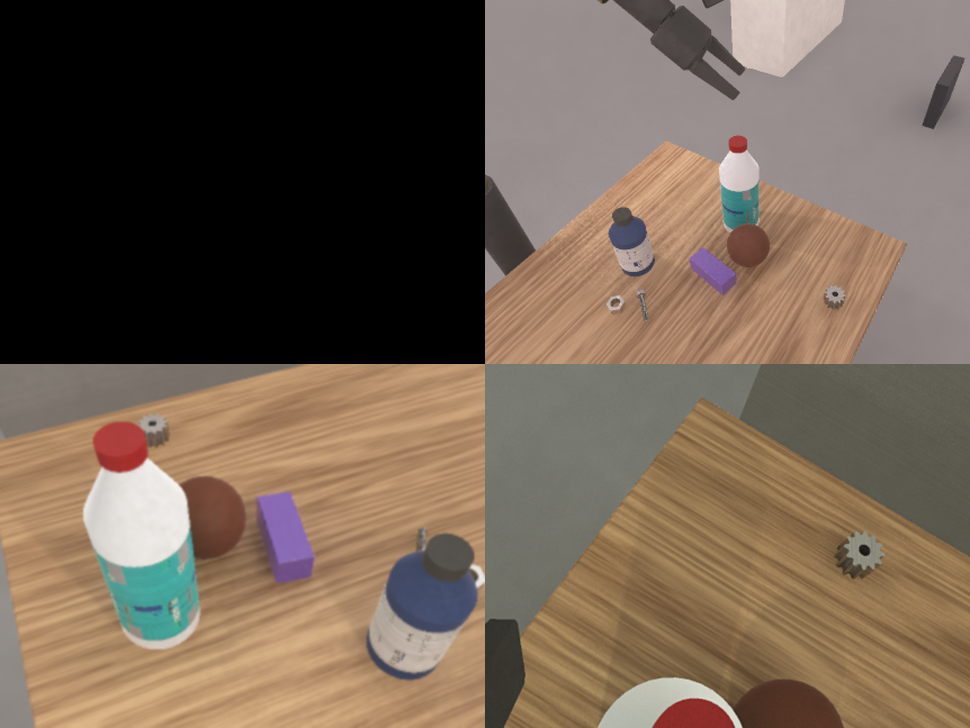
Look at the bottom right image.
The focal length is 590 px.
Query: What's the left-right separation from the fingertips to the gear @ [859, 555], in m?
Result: Right: 0.095 meters.
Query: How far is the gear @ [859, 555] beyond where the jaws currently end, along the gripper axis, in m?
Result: 0.317 meters.
